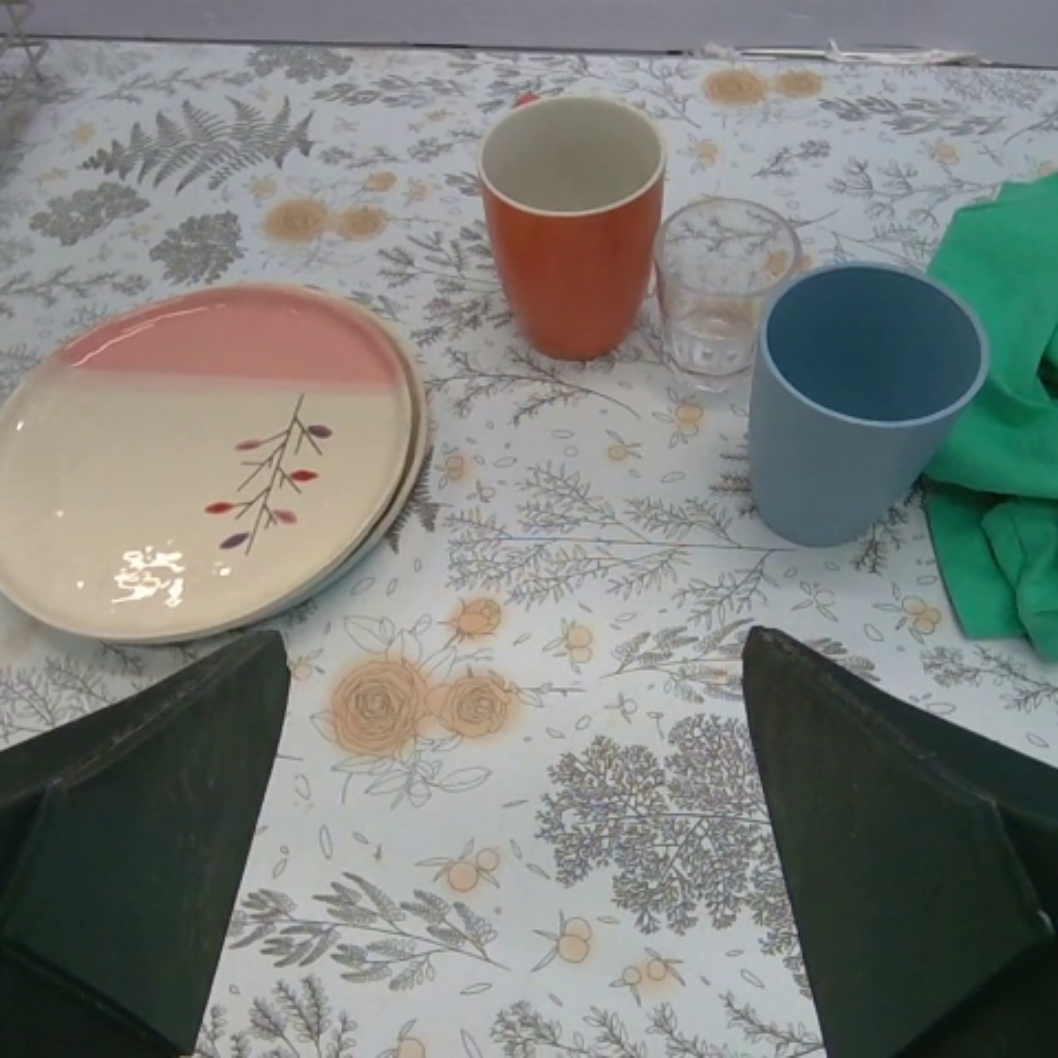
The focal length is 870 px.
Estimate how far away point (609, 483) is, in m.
0.41
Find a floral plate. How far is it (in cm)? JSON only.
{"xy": [195, 463], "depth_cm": 40.2}
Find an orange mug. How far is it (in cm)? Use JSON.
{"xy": [571, 164], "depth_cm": 40.6}
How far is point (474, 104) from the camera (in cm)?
56.4
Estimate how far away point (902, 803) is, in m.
0.09
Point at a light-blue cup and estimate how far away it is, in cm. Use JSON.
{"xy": [869, 358], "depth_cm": 34.6}
